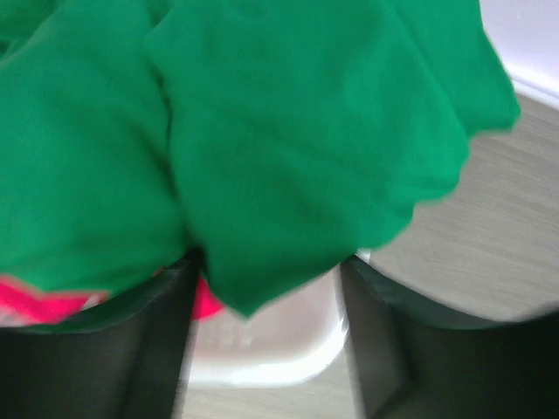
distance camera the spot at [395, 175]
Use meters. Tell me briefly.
Relative to the camera, the spot at [395, 175] sits at a depth of 0.140 meters.
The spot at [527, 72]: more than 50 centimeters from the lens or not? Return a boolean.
false
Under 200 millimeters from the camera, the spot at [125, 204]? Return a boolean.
true
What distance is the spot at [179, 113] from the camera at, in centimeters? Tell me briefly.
The spot at [179, 113] is at a depth of 13.3 centimeters.
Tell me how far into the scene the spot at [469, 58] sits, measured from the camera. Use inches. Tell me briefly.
Along the camera's viewing axis, the spot at [469, 58] is 5.8 inches out.
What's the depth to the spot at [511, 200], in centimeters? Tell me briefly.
Along the camera's viewing axis, the spot at [511, 200] is 29.9 centimeters out.
